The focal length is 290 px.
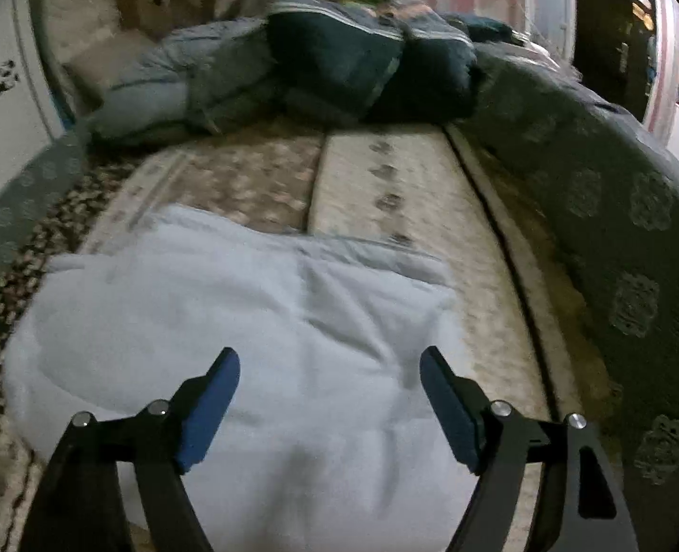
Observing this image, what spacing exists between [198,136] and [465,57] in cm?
84.4

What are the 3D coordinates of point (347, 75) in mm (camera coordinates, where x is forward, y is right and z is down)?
(592, 24, -484)

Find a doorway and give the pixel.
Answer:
(613, 30)

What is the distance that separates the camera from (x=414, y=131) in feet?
2.165

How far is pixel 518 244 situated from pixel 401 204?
206mm

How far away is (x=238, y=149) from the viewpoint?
677mm

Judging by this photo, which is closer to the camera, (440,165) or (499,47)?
(440,165)

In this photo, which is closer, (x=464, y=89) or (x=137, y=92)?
(x=464, y=89)

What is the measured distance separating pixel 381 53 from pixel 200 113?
1.887ft

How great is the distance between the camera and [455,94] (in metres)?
0.601

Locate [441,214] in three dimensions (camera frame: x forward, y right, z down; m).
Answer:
(0.453, 0.168, -0.099)

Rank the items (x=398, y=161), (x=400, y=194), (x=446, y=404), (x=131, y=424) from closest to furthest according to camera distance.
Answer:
(x=131, y=424), (x=446, y=404), (x=400, y=194), (x=398, y=161)

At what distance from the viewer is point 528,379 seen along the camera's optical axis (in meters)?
0.268

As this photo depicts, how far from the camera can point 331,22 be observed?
1.773 ft

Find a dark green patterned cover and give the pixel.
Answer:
(613,244)

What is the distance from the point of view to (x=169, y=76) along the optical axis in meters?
0.742

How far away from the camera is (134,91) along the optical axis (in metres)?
0.707

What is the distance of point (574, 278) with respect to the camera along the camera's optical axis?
0.315 metres

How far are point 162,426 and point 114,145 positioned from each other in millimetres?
1281
